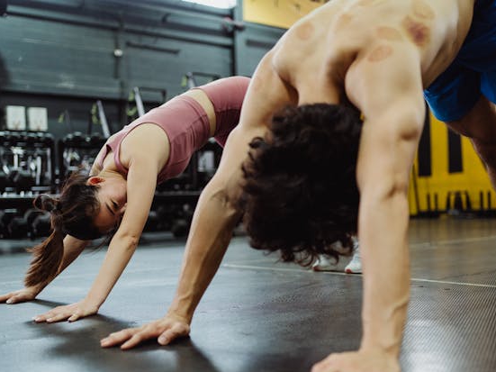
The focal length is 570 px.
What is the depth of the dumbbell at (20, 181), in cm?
525.4
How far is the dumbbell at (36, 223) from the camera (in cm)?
527.3
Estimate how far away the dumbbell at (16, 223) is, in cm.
538.3
